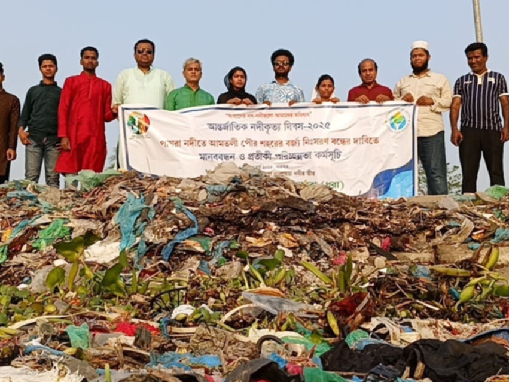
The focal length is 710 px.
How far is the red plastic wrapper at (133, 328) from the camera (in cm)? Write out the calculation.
Edge pixels: (115, 327), (159, 332)
Real span ≈ 22.5 cm
Span in pixels = √((159 - 115)² + (332 - 327)²) = 44 px
Depth = focal length · real span / span in pixels = 710 · 22.5 / 44 = 363.1 cm
